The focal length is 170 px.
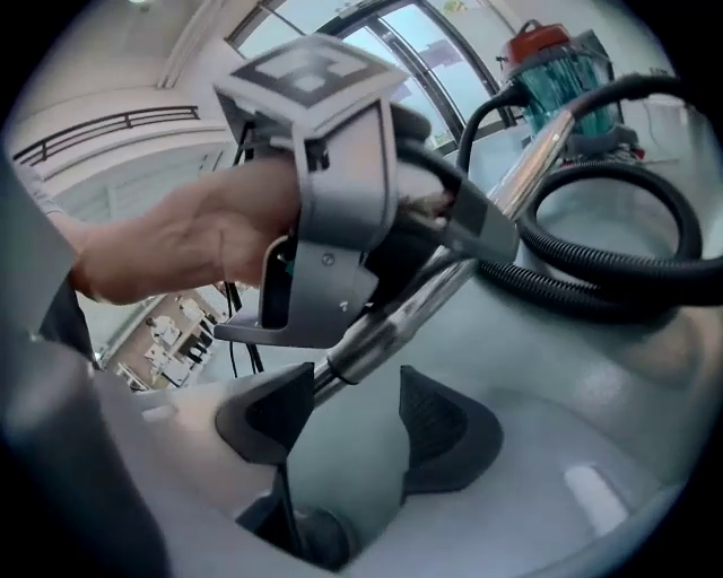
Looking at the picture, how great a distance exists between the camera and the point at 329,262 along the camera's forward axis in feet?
0.286

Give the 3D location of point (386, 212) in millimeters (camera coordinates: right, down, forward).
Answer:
(14, -33, 76)

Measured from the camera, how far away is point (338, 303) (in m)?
0.093

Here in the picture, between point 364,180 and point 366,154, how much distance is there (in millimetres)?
14

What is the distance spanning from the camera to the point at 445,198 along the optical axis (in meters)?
0.087

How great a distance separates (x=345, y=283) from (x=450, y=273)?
3.04 inches

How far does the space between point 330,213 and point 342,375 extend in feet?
0.361

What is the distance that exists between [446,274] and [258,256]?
0.416ft

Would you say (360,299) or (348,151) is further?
(360,299)

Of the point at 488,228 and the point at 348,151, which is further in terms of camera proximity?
the point at 488,228

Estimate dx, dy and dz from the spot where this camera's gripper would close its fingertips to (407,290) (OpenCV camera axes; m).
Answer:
(0.042, -0.048, 0.010)

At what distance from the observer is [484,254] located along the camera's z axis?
0.101 metres

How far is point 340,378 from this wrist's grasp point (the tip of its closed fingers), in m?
0.024

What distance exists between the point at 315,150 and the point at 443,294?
11.8 cm

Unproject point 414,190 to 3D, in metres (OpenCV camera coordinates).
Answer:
(0.030, -0.050, 0.082)

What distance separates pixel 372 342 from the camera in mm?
116

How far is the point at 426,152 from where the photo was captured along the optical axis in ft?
0.260

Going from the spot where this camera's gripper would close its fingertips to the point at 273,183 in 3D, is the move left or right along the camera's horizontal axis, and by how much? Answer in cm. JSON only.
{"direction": "left", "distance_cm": 4.0}

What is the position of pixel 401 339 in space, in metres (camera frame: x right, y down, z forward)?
(0.031, 0.039, 0.115)

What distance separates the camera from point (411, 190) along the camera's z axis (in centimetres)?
8.1

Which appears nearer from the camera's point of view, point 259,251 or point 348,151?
point 348,151

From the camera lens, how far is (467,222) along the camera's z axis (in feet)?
0.301

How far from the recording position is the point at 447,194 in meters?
0.087

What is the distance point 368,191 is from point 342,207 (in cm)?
1.4
